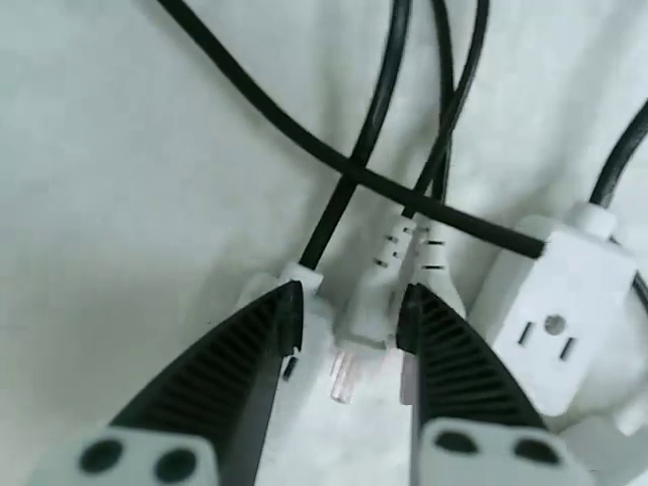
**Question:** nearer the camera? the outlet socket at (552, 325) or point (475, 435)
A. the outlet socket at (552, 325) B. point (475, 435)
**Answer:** B

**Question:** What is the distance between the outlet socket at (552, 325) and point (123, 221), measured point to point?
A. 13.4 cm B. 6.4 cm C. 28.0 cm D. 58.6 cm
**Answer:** A

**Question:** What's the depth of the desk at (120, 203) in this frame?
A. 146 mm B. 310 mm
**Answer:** A

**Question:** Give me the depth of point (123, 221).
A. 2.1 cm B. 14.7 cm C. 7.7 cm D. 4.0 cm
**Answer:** B

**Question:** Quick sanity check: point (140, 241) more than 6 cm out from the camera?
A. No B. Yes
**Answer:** B

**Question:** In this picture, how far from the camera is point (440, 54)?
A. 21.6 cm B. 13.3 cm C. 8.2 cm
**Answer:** B

